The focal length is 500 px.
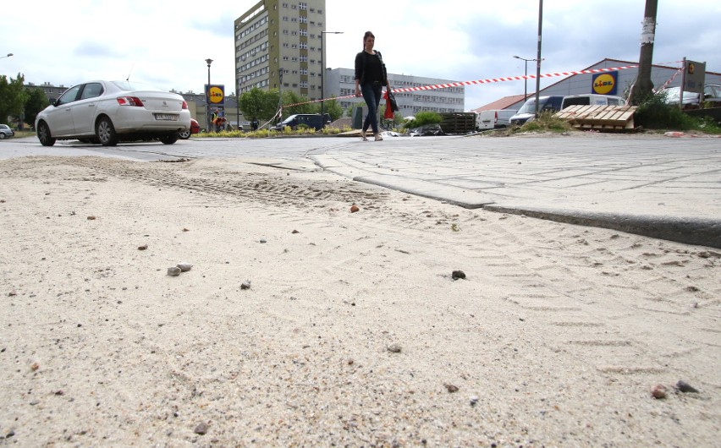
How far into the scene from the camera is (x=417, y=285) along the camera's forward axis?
2.02 meters

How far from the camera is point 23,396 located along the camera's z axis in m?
1.26

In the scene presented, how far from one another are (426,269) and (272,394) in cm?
109

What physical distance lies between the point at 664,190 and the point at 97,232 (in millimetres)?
3588

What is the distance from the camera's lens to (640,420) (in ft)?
3.86

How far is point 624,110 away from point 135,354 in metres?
13.6

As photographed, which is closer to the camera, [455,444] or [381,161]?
[455,444]

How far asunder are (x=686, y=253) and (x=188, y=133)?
53.1 ft

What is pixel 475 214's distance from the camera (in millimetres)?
3178

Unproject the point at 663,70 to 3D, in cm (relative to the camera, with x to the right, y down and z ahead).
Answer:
(2684, -1359, 4450)

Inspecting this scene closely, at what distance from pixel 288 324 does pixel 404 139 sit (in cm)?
1178

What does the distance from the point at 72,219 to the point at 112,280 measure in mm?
1322

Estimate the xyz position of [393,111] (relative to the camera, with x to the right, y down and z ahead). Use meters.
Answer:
(0.88, -2.98, 13.25)

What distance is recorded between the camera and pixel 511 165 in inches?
223

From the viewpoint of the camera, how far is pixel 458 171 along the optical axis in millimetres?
5246

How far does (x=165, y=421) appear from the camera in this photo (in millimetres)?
1177

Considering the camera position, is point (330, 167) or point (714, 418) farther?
point (330, 167)

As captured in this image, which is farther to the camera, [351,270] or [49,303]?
[351,270]

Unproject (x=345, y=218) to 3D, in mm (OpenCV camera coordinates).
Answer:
(-95, -35, 3213)

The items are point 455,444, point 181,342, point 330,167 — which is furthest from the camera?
point 330,167

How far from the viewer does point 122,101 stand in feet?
34.8

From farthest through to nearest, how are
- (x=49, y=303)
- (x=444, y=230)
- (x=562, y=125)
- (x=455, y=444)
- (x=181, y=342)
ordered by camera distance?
(x=562, y=125) > (x=444, y=230) > (x=49, y=303) > (x=181, y=342) > (x=455, y=444)

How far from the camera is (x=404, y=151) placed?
8.37 metres
